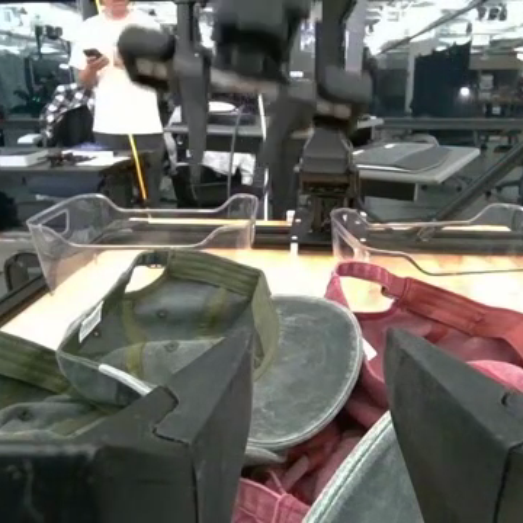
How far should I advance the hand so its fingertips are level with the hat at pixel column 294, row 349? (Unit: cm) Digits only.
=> 22.3
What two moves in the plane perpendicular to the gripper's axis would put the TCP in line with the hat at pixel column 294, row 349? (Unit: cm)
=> left: 0.1 / down: 12.9
